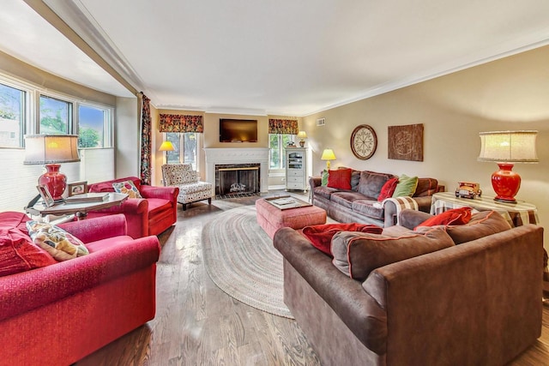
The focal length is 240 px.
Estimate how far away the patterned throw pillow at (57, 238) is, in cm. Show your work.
Edges: (26, 221), (81, 256)
Real size ≈ 39.7 cm
Size in pixels = √((81 − 26)² + (256 − 221)²) = 65 px
Depth = focal length × real size / size in pixels = 240 × 39.7 / 65 = 146.6 cm
